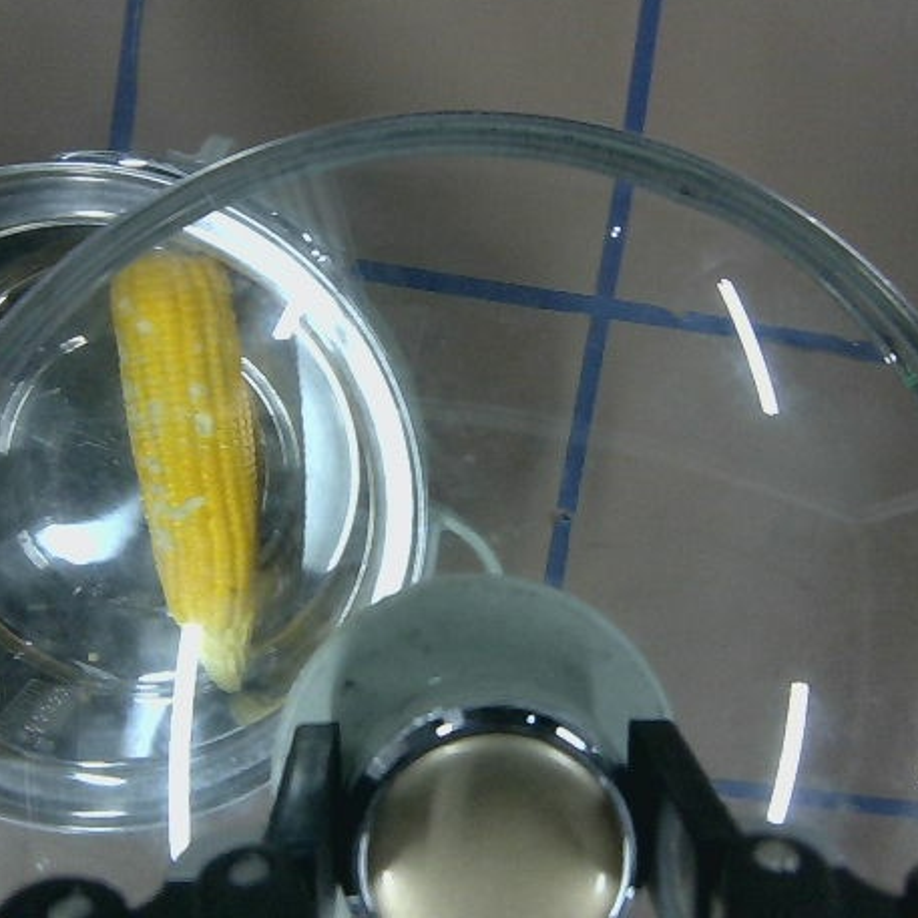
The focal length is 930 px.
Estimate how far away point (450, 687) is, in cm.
14.1
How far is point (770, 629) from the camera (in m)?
0.46
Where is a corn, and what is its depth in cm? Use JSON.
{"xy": [189, 410], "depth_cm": 33.3}
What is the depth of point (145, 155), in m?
0.42
